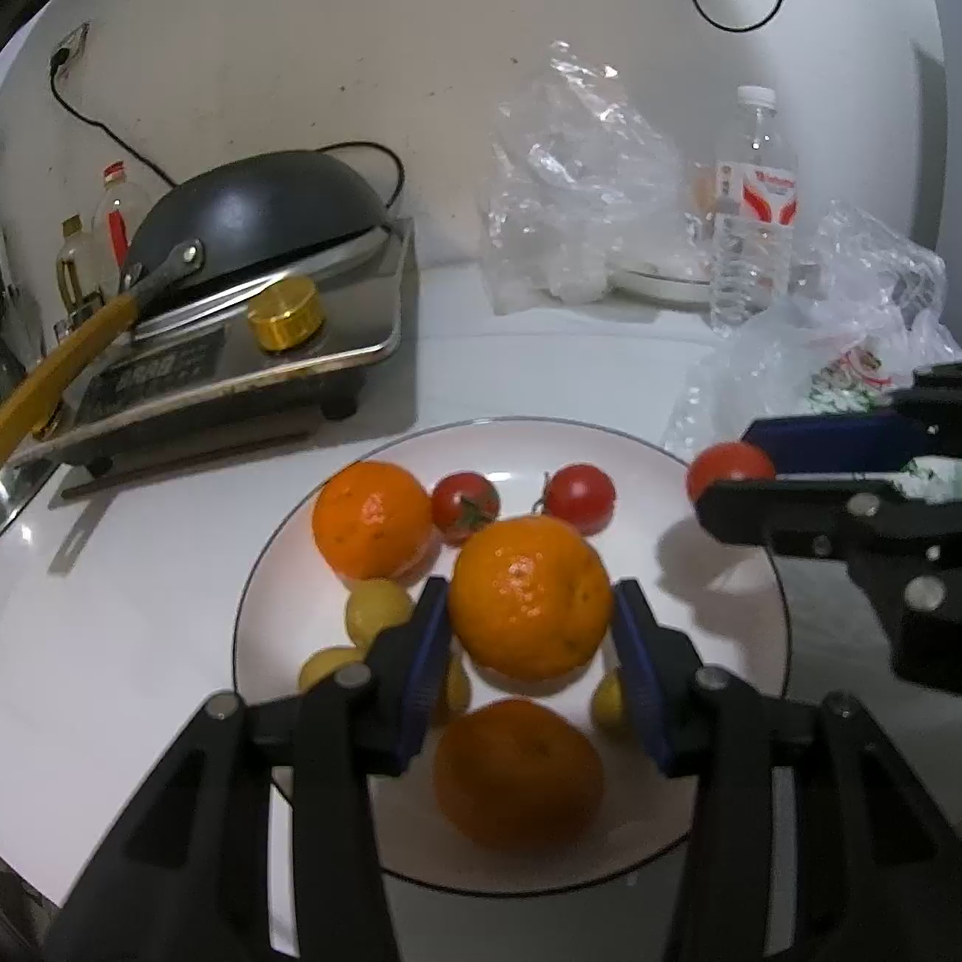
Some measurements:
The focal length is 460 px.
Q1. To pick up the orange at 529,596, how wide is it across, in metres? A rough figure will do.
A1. about 0.04 m

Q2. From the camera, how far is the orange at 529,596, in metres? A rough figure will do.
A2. about 0.10 m

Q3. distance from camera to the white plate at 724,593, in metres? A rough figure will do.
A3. about 0.14 m

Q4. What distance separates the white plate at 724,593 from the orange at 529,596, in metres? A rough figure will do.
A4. about 0.08 m

